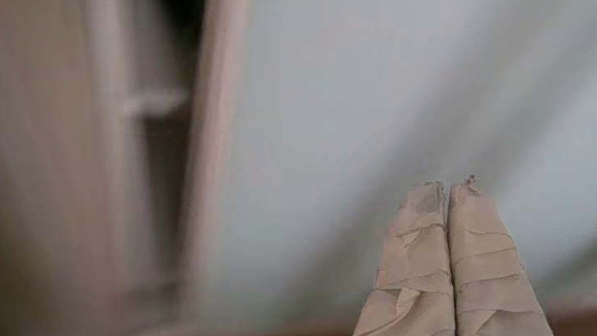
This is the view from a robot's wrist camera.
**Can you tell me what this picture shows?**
Two gripper fingers wrapped in beige tape appear in front of a blurry pale surface, with a pinkish-brown edge and a dark gap to the left.

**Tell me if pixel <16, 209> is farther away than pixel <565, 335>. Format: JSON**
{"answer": false}

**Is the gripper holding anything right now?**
No, nothing visible between its fingers

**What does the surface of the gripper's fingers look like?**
Wrinkled, overlapping layers of beige tape

